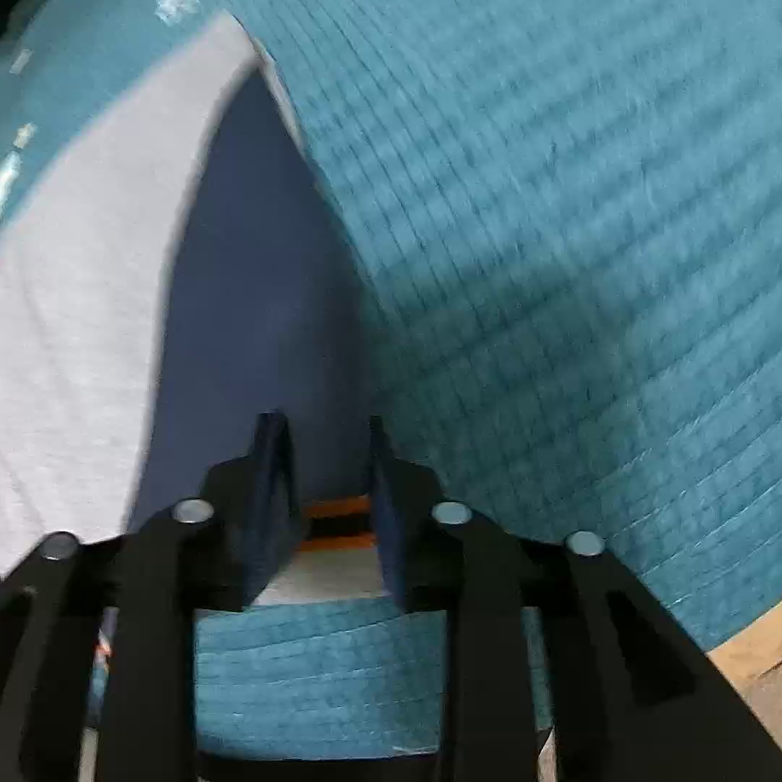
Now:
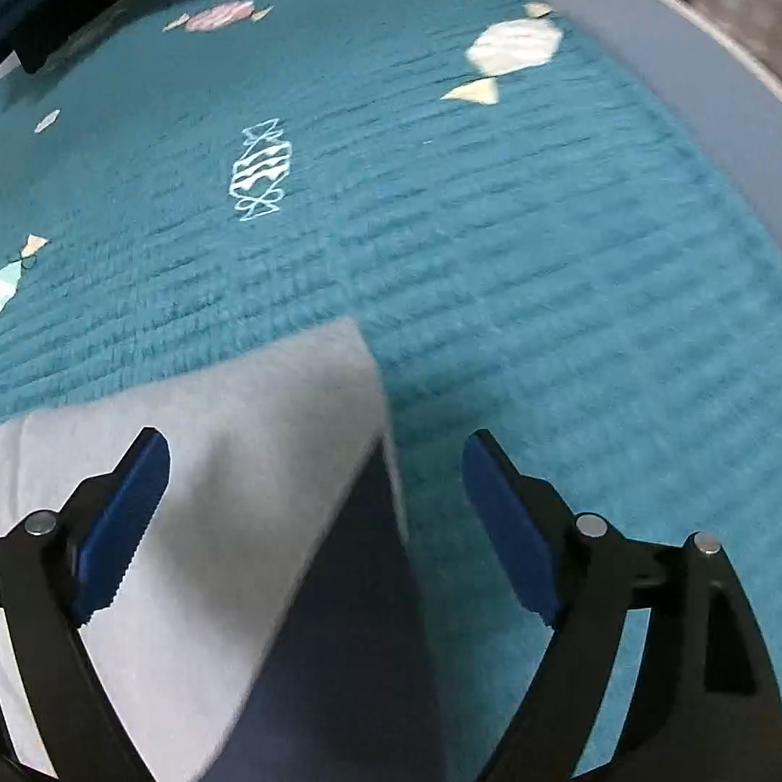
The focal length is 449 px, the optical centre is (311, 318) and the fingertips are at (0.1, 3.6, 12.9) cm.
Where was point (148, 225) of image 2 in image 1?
[105, 65]
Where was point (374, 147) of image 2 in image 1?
out of view
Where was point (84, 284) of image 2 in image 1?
[65, 129]
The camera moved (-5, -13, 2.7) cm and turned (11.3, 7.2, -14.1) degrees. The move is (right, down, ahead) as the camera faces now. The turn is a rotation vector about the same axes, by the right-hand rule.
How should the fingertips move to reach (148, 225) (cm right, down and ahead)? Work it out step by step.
In image 1: (105, 65)
Lens distortion: too large to triangulate
Estimated depth ≈ 30.4 cm
Right of the camera ≈ -11.8 cm
Down from the camera ≈ -6.7 cm
Offset = (right, down, depth) − fingertips = (-11.8, -6.7, 30.4) − (0.1, 3.6, 12.9) = (-11.9, -10.3, 17.5) cm
Would closing now pinch that exact spot? no
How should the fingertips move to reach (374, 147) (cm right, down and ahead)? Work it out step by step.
In image 1: out of view, so can't triangulate
Estimated depth ≈ 27.1 cm
Right of the camera ≈ 4.0 cm
Down from the camera ≈ -10.9 cm
Offset = (right, down, depth) − fingertips = (4.0, -10.9, 27.1) − (0.1, 3.6, 12.9) = (3.9, -14.5, 14.2) cm
Would closing now pinch that exact spot? no
